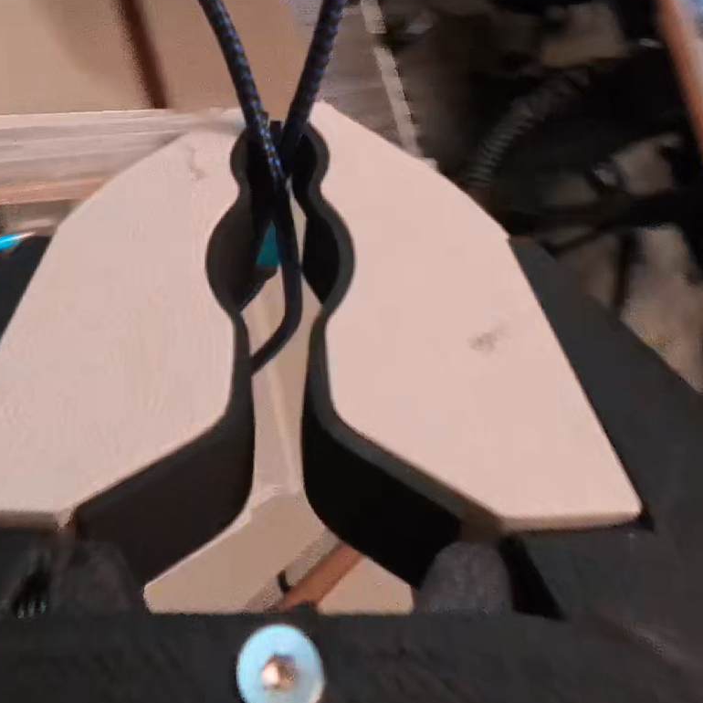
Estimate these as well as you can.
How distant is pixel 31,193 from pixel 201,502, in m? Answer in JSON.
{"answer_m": 0.386}
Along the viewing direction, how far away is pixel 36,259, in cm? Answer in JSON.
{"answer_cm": 8.8}
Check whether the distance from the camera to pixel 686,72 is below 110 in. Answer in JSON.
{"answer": true}
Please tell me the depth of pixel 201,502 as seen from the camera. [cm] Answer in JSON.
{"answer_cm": 7.7}
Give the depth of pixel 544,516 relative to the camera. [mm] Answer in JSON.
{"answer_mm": 72}
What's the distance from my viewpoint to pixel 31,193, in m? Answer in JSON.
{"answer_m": 0.405}
